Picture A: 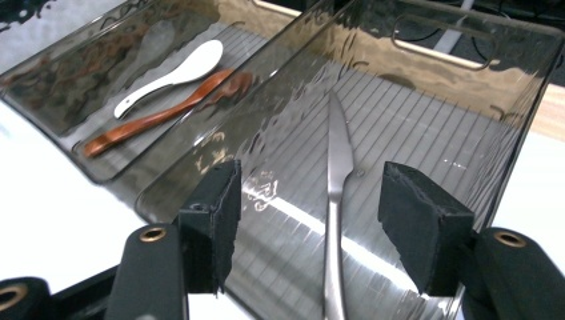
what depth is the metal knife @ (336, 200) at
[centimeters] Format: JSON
{"result_cm": 21.9}
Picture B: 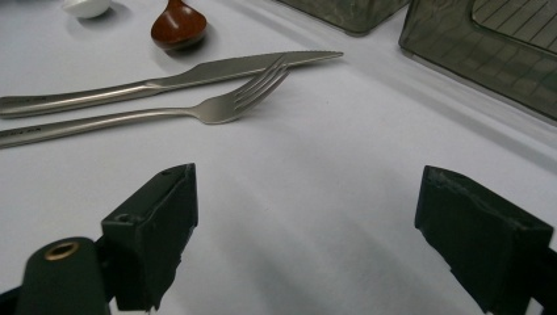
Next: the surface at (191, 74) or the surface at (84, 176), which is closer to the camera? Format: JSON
{"result": "surface at (84, 176)"}
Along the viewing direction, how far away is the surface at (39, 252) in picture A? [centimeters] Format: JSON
{"result_cm": 23.0}
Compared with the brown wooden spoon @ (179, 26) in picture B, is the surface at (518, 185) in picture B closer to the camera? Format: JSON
{"result": true}
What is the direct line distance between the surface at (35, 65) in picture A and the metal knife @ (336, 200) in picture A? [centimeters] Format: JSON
{"result_cm": 28.3}
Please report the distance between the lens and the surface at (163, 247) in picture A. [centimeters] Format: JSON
{"result_cm": 6.2}
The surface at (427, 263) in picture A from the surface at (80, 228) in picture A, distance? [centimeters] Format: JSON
{"result_cm": 26.3}
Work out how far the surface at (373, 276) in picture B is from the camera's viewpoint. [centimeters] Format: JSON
{"result_cm": 11.1}
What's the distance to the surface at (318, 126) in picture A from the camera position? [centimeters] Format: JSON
{"result_cm": 26.8}
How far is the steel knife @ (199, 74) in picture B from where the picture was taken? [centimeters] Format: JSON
{"result_cm": 18.7}
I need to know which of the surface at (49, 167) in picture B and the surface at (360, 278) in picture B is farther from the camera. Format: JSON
{"result": "surface at (49, 167) in picture B"}
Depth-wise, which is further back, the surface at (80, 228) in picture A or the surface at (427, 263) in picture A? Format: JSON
{"result": "surface at (80, 228) in picture A"}
